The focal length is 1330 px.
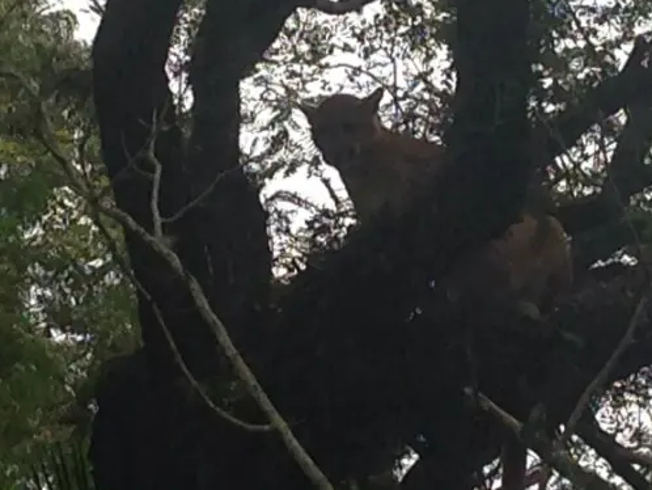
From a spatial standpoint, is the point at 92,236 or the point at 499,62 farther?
the point at 92,236

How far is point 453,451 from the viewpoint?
175 inches

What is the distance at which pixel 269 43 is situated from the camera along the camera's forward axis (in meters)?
5.39

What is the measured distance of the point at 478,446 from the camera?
450 centimetres

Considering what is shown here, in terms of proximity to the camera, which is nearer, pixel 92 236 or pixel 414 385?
pixel 414 385

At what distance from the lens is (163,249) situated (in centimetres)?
324

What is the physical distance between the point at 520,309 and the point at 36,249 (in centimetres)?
292

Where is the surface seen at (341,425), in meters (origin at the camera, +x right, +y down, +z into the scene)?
(0.05, 0.60, 4.41)

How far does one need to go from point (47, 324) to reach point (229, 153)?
7.10 ft

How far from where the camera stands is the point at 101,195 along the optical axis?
142 inches

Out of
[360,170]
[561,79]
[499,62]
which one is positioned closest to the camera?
[499,62]

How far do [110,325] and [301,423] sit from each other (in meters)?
2.40

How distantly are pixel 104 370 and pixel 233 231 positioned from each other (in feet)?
2.31

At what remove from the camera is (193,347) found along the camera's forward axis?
4690mm

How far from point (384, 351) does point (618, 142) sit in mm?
1132

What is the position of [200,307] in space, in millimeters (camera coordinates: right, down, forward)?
(-302, 150, 3213)

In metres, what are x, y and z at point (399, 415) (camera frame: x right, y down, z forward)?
(0.25, 0.57, 4.44)

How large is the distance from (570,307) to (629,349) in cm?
28

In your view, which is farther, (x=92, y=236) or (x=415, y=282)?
(x=92, y=236)

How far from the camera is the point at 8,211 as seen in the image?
18.0 feet

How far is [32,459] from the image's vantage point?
513cm

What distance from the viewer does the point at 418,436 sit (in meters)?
4.52

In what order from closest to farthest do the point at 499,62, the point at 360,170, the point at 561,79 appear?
the point at 499,62 → the point at 561,79 → the point at 360,170
